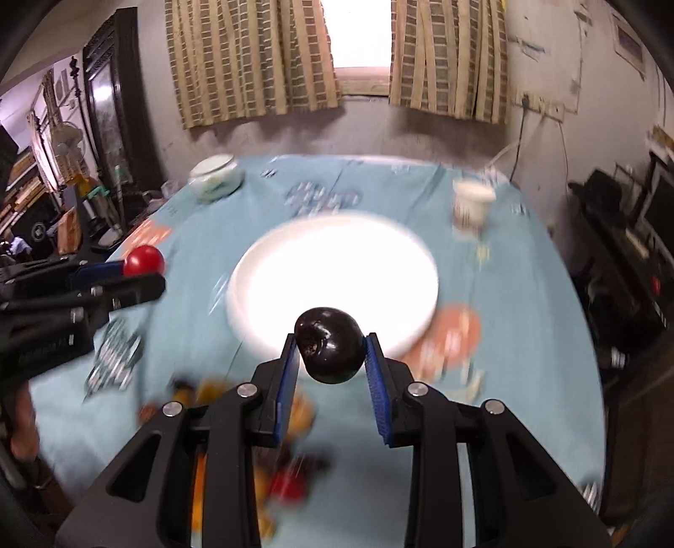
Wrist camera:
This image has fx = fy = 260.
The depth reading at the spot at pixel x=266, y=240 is 368 millimetres.
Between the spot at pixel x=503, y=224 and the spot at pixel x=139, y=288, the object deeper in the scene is the spot at pixel x=503, y=224.
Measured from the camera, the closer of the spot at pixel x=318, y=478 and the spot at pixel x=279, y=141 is the spot at pixel x=318, y=478.
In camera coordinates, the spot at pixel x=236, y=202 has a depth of 530 millimetres.
